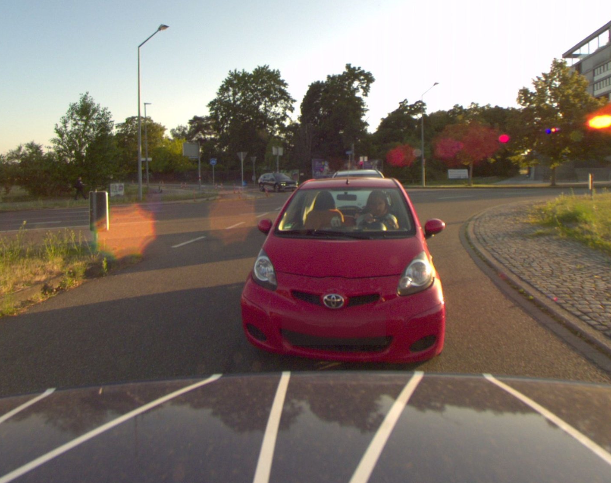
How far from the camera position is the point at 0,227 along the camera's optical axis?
529 inches

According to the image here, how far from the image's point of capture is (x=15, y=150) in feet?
80.9

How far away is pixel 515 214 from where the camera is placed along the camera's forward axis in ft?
43.3

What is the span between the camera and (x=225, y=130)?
230 ft

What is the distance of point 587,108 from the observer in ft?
121

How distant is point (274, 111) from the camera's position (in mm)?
66757

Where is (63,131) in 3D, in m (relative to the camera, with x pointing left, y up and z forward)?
(17.44, 7.81, 26.41)

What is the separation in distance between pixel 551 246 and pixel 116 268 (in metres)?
8.04

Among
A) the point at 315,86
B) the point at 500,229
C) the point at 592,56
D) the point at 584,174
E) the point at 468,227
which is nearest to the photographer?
the point at 500,229

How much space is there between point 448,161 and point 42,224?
72.8 metres

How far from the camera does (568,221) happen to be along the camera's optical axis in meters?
9.63

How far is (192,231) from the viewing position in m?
11.5

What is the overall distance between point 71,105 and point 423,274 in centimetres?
3199

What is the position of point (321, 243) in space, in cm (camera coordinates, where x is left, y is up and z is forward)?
(-18, 0, 471)

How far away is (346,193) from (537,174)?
71.7 metres

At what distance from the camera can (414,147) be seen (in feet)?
188

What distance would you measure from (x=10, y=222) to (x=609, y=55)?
95.0 m

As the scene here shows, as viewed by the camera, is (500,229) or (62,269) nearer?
(62,269)

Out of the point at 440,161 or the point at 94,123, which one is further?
the point at 440,161

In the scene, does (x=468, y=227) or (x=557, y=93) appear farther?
(x=557, y=93)

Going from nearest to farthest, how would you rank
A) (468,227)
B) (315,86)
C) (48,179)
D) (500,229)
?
1. (500,229)
2. (468,227)
3. (48,179)
4. (315,86)

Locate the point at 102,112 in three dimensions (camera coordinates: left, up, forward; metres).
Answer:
(15.37, 9.65, 27.73)

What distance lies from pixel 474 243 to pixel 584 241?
1915mm
